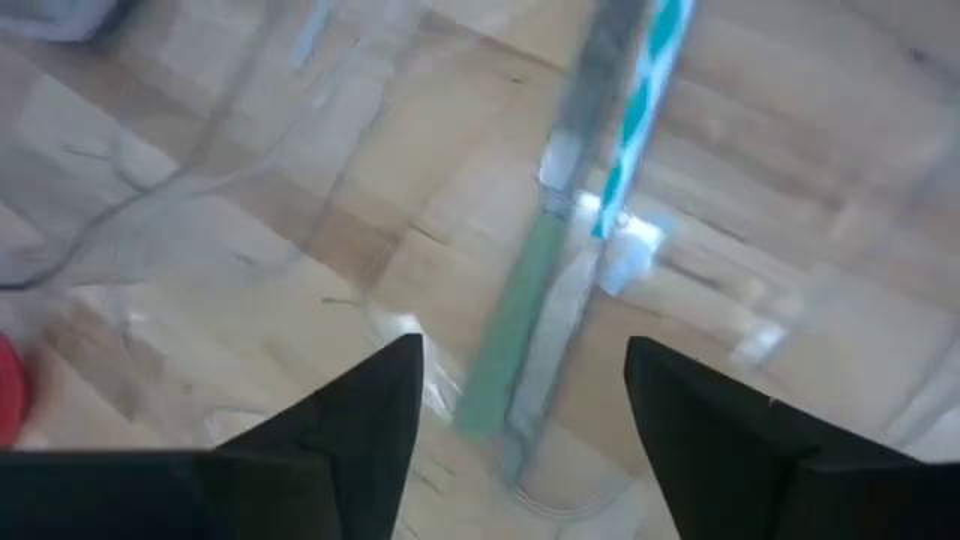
My fingers reach the pale green handle at (498, 359) once I move 0.1 in left, 2.0 in down and 3.3 in forward.
